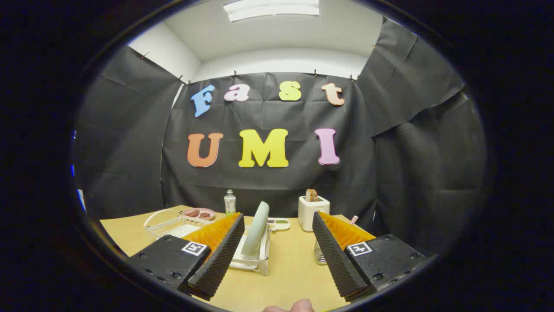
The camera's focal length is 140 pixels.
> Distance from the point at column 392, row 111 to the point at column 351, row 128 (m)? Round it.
0.39 metres
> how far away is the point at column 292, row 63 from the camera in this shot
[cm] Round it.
116 centimetres
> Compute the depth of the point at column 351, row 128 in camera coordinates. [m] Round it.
0.97 metres
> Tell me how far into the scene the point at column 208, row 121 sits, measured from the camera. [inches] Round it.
38 inches
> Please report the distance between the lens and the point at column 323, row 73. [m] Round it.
1.11 metres
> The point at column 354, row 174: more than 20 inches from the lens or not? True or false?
True
